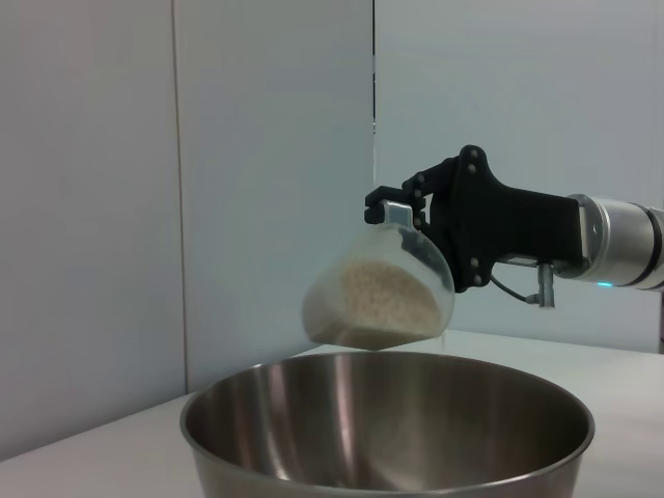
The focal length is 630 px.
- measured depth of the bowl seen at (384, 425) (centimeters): 43.9
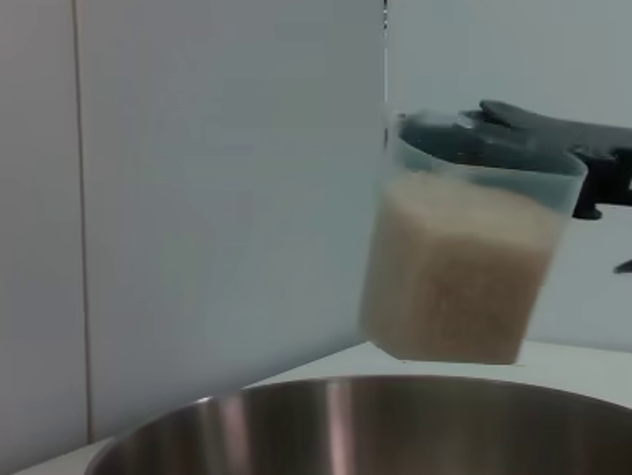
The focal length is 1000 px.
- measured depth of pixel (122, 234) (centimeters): 68.7
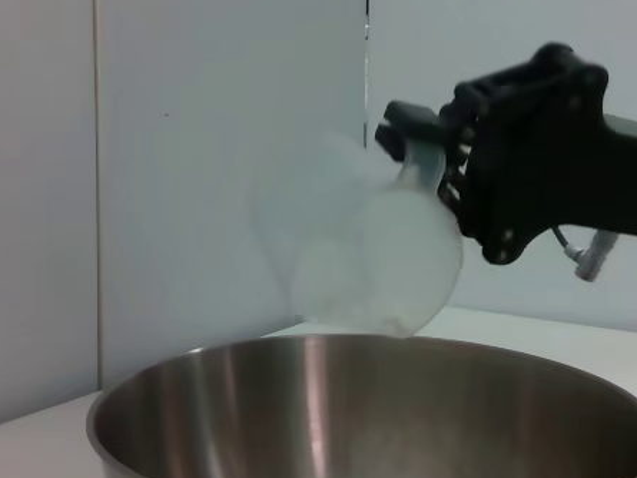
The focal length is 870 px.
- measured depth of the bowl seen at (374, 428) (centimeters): 44.1
